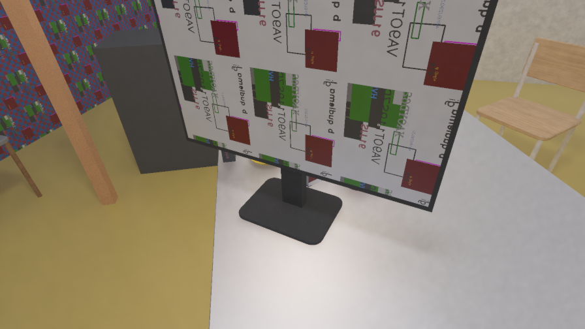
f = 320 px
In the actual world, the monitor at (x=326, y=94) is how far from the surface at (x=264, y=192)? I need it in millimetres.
351 mm
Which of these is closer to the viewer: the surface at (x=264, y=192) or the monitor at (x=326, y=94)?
The monitor at (x=326, y=94)
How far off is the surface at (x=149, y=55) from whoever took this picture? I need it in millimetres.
1895 mm
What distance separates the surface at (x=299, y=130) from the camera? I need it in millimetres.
643 mm
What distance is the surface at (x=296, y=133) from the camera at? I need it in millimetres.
651 mm
